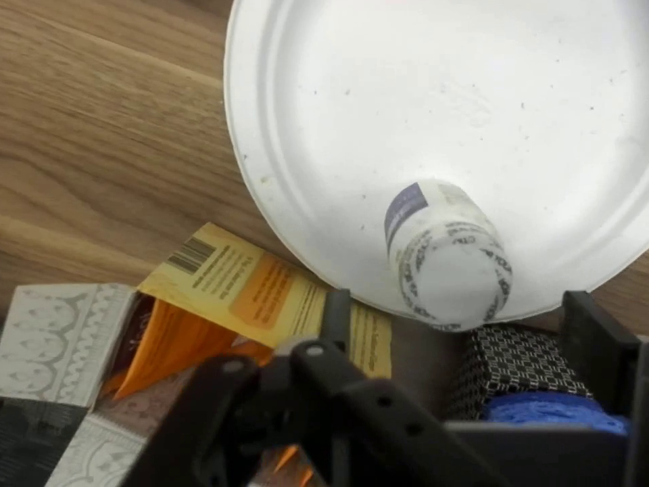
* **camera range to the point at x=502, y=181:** 241 millimetres
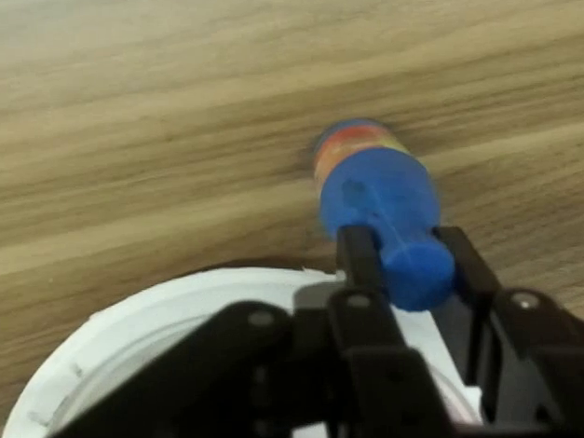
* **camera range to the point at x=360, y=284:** 136 millimetres
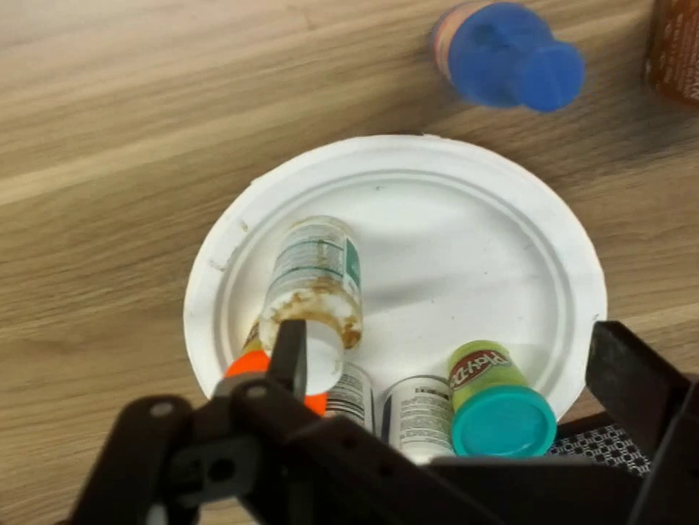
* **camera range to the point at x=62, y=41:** 234 millimetres
